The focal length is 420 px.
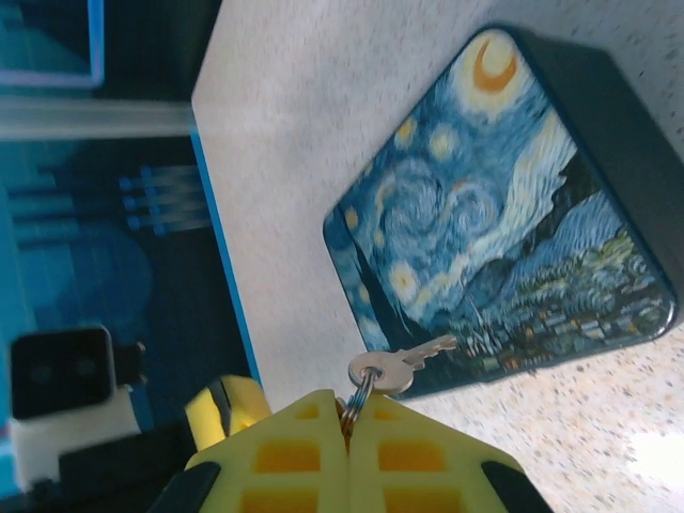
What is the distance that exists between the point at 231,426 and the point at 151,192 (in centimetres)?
71.4

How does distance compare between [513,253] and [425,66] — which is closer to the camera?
[513,253]

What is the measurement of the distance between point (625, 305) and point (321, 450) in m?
0.117

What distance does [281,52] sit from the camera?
448 millimetres

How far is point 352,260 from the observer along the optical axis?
26.5 centimetres

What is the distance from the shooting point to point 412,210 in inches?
8.29

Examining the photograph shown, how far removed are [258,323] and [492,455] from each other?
2.031 feet

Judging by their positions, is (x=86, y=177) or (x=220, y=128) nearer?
(x=220, y=128)

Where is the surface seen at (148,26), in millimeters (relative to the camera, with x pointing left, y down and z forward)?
(278, -334, 590)

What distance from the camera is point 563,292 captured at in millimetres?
152

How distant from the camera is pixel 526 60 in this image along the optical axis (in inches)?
5.82

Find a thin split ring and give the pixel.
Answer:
(358, 399)

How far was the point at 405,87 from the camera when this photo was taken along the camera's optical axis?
0.994 ft

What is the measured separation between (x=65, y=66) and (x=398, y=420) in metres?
0.761

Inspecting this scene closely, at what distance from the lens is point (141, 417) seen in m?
0.671

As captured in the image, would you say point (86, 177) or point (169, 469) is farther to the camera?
point (86, 177)

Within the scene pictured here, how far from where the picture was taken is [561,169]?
144mm

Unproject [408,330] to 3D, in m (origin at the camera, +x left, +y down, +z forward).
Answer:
(-0.036, 0.039, 0.231)
